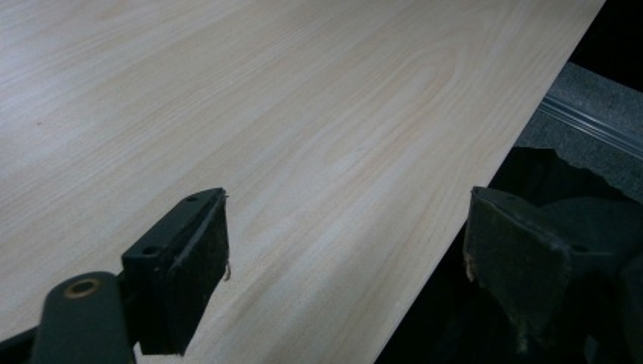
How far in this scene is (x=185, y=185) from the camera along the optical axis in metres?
0.146

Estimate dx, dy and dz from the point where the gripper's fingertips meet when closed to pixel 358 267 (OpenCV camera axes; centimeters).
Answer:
(0.5, 2.7, 1.8)

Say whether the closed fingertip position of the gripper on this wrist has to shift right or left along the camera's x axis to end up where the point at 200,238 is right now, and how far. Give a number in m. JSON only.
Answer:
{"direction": "left", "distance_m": 0.038}

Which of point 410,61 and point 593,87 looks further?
point 593,87

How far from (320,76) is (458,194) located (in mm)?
101

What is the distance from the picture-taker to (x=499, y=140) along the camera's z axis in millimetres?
175

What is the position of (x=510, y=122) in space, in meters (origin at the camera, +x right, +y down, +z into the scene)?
(0.106, -0.034, 0.183)

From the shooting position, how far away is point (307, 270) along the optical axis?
0.129 metres

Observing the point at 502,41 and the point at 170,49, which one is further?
the point at 502,41

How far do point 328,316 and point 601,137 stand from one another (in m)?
1.322

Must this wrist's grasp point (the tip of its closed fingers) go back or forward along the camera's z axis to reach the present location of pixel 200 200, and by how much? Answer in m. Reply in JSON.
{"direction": "back", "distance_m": 0.028}

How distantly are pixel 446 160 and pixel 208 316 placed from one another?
0.128m

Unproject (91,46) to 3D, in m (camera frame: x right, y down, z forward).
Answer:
(-0.135, -0.080, 0.191)

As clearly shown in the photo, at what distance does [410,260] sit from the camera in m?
0.135

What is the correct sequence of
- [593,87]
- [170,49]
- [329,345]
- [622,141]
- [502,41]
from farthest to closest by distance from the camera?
[593,87] → [622,141] → [502,41] → [170,49] → [329,345]

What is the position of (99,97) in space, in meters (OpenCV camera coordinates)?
(-0.116, -0.044, 0.170)

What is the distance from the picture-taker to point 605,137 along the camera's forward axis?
3.489 ft

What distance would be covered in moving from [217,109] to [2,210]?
0.098m

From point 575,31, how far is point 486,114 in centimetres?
13.3

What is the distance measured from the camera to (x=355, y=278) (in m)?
0.129

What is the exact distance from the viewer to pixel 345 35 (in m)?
0.216

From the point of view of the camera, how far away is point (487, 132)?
17.8cm

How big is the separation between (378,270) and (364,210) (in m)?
0.027

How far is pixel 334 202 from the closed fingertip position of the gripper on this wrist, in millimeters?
33

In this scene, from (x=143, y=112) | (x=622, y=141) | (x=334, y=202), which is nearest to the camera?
(x=334, y=202)

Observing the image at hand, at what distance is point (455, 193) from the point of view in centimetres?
15.4

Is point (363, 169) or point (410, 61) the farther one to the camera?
point (410, 61)
